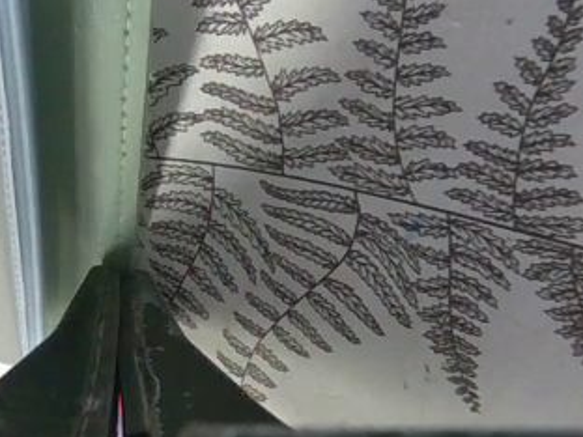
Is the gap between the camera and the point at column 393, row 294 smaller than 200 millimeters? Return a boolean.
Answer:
True
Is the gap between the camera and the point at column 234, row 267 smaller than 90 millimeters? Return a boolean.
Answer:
False
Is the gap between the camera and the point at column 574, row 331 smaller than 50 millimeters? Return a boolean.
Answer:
False
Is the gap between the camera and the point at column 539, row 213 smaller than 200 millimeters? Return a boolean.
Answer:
True
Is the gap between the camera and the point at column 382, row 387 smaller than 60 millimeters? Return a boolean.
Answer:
False
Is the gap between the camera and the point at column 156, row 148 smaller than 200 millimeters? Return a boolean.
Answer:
True
